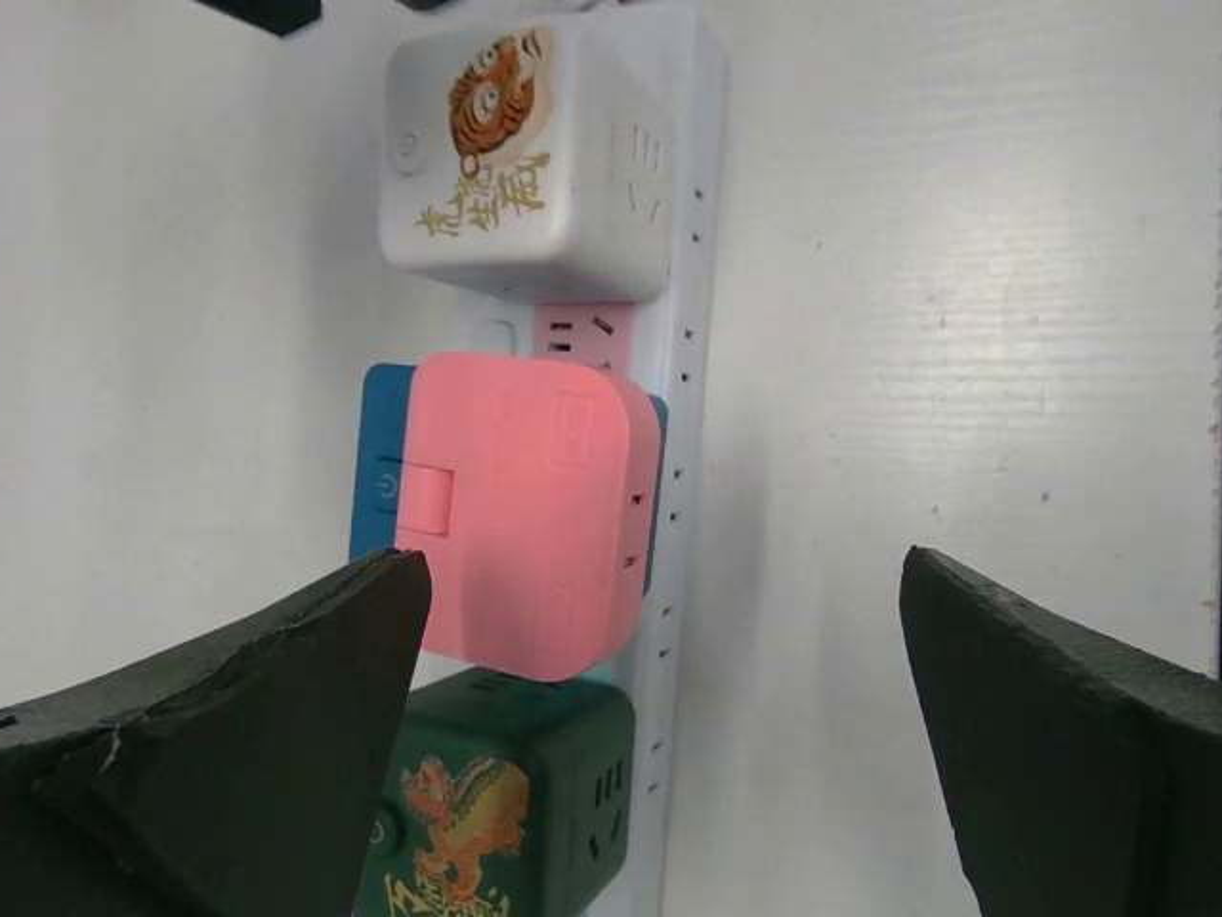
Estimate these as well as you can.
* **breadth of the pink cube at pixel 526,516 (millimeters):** 55
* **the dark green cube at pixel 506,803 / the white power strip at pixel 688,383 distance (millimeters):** 128
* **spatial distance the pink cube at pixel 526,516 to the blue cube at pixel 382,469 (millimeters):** 57
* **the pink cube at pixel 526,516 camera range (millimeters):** 169
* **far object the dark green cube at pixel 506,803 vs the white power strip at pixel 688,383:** white power strip
